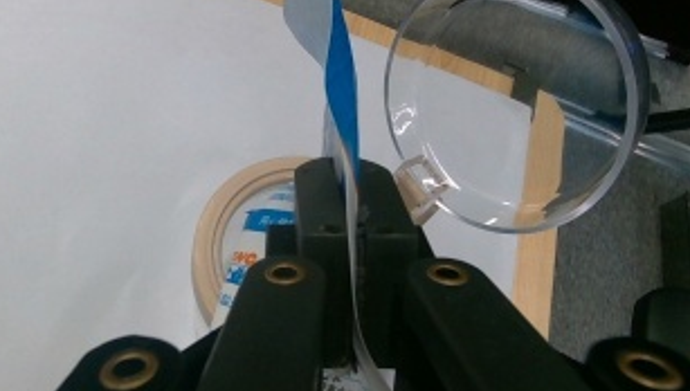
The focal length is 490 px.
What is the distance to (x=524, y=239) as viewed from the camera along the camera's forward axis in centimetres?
32.1

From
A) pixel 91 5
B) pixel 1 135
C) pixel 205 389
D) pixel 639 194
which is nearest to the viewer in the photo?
pixel 205 389

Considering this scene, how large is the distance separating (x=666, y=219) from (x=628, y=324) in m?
0.35

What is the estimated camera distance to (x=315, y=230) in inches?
3.52

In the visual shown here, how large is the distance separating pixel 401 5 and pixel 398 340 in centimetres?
139.4

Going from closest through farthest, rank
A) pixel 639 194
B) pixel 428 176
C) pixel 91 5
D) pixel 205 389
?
pixel 205 389 < pixel 428 176 < pixel 91 5 < pixel 639 194

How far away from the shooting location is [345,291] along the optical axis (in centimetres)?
8.8

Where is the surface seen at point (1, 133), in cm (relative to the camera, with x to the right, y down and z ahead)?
(-18.9, -3.4, 25.4)

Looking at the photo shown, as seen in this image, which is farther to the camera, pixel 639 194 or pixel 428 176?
pixel 639 194

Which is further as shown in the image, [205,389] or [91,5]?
[91,5]

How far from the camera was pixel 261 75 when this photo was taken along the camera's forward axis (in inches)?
12.58

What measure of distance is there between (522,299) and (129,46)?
0.29 m

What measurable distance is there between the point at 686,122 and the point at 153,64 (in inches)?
54.72

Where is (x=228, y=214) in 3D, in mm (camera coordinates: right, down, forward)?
(-42, 7, 171)

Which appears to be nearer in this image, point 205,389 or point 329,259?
point 205,389

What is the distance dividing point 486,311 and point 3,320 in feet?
0.77

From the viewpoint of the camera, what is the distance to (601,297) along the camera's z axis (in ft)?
3.82

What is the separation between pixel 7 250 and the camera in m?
0.23

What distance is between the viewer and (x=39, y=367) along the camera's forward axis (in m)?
0.21

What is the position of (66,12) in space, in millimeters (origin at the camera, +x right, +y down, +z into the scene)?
(-178, -117, 301)

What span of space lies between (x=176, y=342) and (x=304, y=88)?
7.05 inches

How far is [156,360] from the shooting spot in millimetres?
60

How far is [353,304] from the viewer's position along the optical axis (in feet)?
0.29
